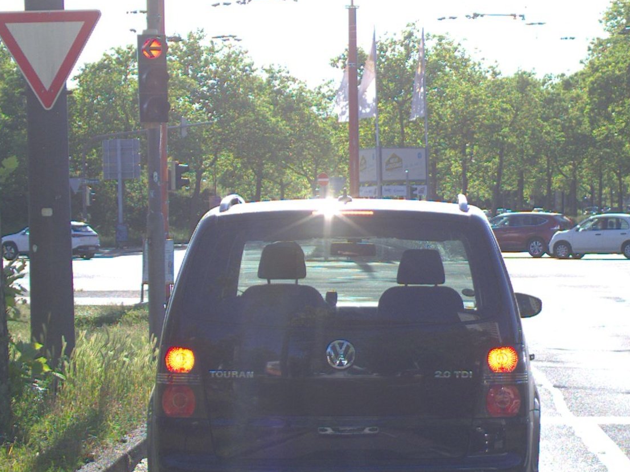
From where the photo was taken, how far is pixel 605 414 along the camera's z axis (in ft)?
50.8

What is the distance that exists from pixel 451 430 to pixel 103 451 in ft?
12.8

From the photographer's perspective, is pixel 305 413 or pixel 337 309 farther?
pixel 337 309

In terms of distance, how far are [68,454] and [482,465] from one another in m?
4.05

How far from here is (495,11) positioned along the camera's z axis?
1441 inches

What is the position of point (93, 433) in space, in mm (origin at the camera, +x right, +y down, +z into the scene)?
(-1414, 1251, 12486)

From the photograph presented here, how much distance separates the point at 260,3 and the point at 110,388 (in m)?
19.7

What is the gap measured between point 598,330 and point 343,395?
21.0m

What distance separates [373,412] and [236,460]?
1.99 ft

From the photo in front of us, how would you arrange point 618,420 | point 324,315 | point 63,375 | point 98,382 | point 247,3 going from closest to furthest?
point 324,315, point 63,375, point 98,382, point 618,420, point 247,3

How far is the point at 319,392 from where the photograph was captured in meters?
8.01

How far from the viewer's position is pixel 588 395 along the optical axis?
17.2m

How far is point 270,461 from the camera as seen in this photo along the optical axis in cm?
786

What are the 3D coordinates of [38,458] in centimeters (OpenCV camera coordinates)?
(-161, 129, 1144)

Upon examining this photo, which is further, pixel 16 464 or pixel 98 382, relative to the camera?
pixel 98 382

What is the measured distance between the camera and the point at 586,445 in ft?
43.8

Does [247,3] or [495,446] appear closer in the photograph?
[495,446]

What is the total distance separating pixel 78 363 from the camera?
13846 mm

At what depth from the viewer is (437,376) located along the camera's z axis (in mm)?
7938

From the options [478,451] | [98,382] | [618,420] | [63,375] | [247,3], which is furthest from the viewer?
[247,3]

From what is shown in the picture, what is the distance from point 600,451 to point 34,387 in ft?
12.3

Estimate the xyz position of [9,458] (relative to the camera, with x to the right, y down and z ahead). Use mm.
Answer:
(-1747, 1268, 11249)

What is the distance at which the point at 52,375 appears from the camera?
42.1 ft
